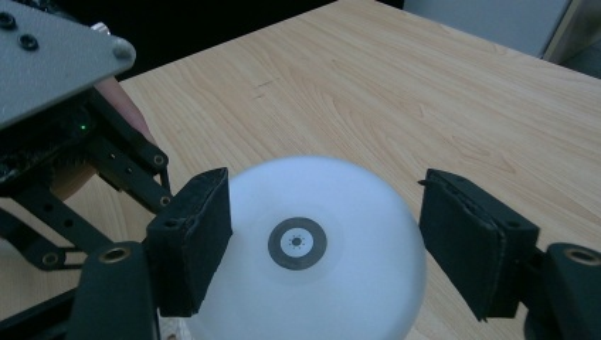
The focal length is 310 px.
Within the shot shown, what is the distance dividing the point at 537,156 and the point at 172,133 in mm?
359

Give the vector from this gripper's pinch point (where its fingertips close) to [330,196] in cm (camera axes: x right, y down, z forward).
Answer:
(0.3, 0.3, 0.3)

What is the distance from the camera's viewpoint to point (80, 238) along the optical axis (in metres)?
0.136

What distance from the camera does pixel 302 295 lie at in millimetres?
94

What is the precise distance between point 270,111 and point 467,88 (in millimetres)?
223

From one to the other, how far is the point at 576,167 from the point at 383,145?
0.158m

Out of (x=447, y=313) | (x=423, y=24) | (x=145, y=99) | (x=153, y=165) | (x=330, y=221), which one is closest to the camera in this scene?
(x=330, y=221)

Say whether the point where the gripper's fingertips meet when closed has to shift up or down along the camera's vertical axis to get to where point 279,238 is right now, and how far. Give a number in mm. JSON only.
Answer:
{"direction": "down", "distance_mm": 18}

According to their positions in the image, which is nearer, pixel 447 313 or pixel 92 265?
pixel 92 265

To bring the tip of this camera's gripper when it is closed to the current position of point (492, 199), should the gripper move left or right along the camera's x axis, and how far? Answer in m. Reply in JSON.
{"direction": "right", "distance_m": 0.040}

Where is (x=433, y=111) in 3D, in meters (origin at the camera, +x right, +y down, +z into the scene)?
(0.140, -0.062, 0.324)

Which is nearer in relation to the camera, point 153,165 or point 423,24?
point 153,165

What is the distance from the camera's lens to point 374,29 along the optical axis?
467 millimetres

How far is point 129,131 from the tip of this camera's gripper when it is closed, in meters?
0.106

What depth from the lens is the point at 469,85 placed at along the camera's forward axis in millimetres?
348

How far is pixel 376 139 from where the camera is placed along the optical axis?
0.994ft

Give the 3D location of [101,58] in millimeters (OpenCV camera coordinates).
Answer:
(-65, -36, 100)

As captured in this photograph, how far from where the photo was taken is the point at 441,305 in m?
0.195

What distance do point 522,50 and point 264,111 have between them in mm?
1407

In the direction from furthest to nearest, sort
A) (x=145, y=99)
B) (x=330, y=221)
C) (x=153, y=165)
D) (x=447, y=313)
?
(x=145, y=99)
(x=447, y=313)
(x=153, y=165)
(x=330, y=221)

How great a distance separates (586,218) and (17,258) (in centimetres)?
44.2

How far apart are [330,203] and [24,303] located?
253 mm

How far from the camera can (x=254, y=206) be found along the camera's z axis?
115 millimetres

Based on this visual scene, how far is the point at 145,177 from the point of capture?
0.512 ft

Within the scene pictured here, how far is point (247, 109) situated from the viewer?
357 mm

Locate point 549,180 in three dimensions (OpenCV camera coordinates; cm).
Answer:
(20.4, 0.9, 25.1)
